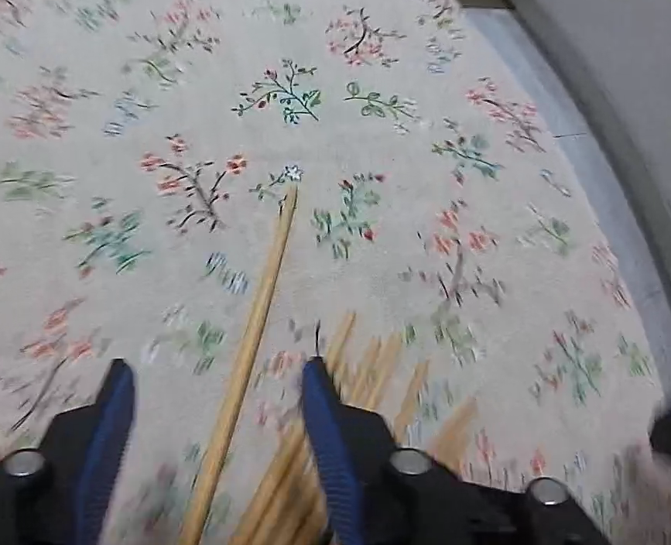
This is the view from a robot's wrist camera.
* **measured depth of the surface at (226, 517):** 17.6 cm
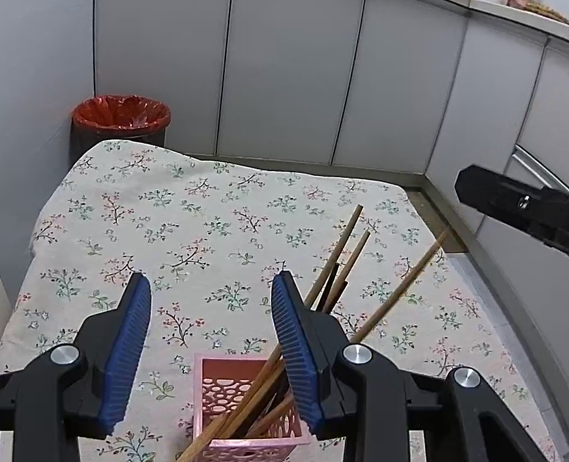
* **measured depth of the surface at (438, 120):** 125.6 cm
